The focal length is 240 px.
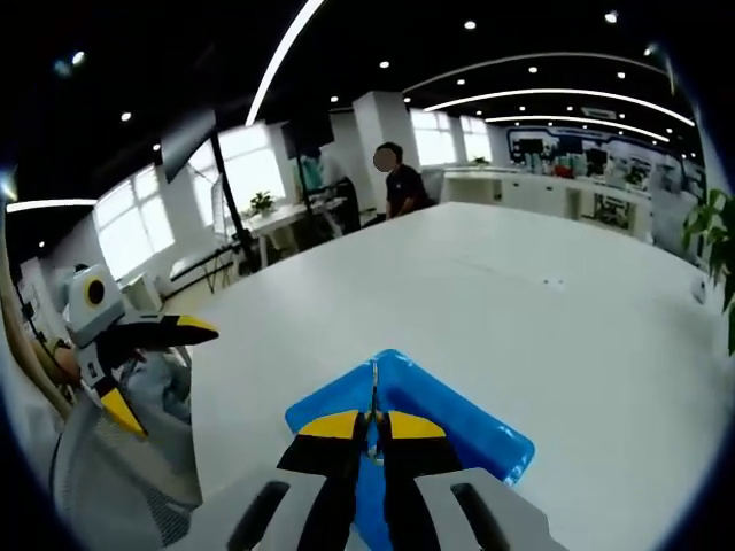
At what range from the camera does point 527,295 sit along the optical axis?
344 millimetres

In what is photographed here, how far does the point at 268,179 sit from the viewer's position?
11.618 ft

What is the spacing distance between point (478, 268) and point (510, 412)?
33.0cm

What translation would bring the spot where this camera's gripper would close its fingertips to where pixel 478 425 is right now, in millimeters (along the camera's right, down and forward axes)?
(77, 38, 26)

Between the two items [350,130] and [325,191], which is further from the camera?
[350,130]

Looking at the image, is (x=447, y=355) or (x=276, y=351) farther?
(x=276, y=351)

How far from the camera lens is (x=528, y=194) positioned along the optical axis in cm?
192.6

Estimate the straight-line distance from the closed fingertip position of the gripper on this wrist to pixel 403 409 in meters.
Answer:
0.114

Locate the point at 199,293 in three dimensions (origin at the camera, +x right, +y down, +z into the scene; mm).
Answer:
(-2496, -12, 2906)

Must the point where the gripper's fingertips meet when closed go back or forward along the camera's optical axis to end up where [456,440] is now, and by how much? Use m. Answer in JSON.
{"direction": "forward", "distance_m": 0.050}

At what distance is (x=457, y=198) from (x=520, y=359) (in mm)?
3290

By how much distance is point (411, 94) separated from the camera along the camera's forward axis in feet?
11.181

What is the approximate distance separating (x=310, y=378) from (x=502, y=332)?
0.260m

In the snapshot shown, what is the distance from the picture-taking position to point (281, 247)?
9.738 ft

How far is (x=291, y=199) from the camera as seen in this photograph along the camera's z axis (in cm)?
387.3

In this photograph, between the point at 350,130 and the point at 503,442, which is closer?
the point at 503,442

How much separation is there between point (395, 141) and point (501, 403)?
4022mm

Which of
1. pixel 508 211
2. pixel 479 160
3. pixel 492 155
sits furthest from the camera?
pixel 492 155

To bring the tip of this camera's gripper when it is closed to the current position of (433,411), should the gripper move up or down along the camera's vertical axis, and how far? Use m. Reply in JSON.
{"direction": "down", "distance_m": 0.045}

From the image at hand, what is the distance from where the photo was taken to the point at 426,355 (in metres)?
0.289

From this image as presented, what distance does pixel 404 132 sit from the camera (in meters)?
3.333

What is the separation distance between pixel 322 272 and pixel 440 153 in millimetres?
5407

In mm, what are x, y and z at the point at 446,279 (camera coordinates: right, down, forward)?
(143, -27, 444)

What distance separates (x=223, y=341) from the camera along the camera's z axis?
400mm

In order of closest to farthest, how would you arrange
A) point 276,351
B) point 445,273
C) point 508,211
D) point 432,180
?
point 276,351, point 445,273, point 508,211, point 432,180

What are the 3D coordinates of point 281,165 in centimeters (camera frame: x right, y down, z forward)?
(-153.5, -222.5, 358.9)

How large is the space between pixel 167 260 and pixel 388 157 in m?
3.781
